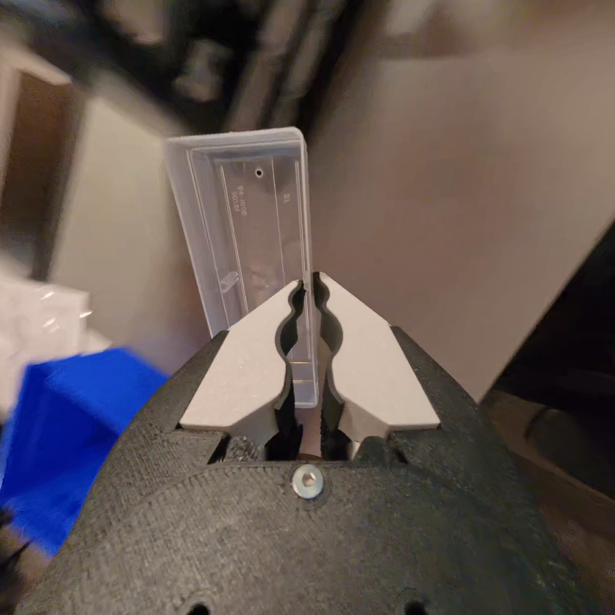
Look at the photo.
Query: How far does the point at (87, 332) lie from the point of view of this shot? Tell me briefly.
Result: 14.7 in or so.
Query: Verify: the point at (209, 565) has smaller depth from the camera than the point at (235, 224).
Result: Yes.
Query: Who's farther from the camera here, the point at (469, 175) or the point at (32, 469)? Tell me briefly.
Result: Farther: the point at (32, 469)
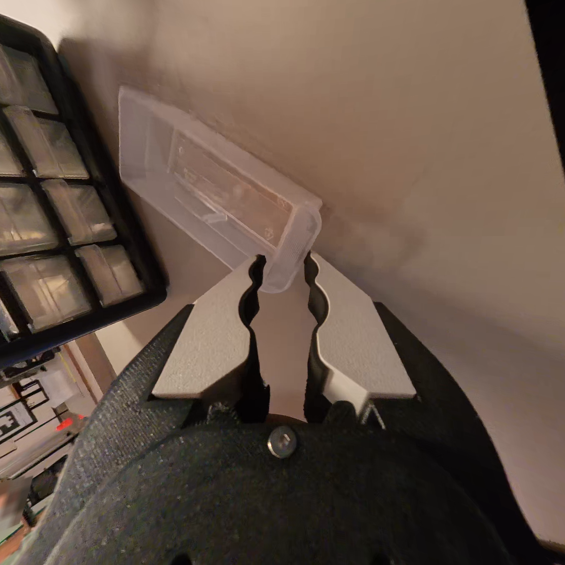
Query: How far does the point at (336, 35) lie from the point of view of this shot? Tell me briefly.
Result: 4.5 in or so.
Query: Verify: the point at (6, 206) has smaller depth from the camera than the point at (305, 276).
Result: No.
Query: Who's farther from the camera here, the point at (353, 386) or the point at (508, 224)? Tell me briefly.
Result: Farther: the point at (508, 224)
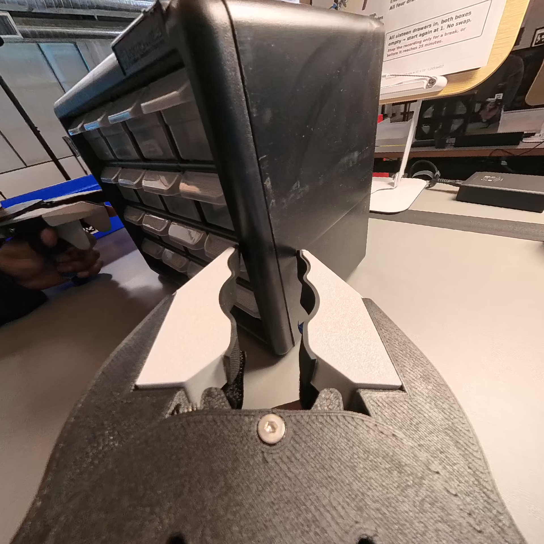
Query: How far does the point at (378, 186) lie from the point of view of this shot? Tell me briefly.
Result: 18.1 in or so.
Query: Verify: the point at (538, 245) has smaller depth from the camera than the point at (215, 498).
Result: No.
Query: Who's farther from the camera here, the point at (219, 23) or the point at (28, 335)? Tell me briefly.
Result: Farther: the point at (28, 335)
